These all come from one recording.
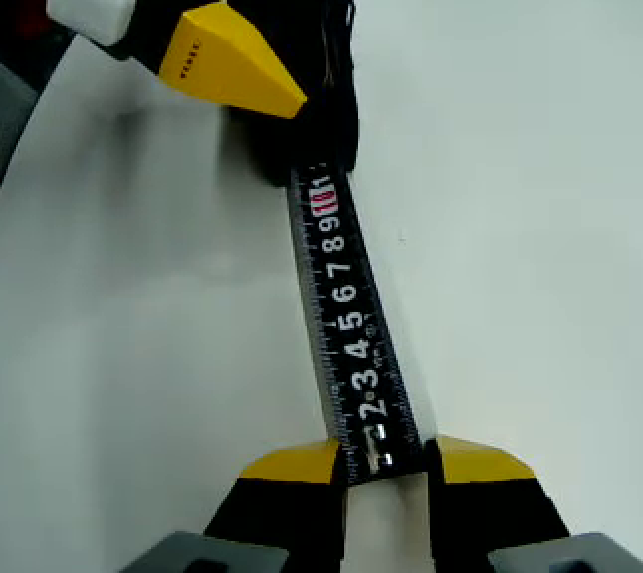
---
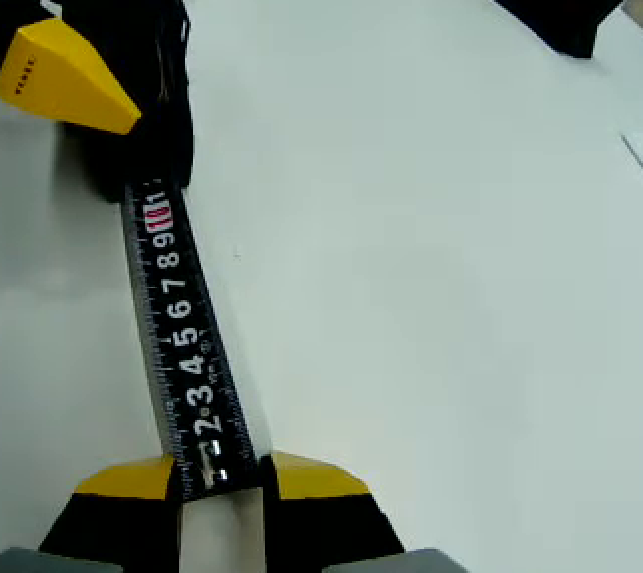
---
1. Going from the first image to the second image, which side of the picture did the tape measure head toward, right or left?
left
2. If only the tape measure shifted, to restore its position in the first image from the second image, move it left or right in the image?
right
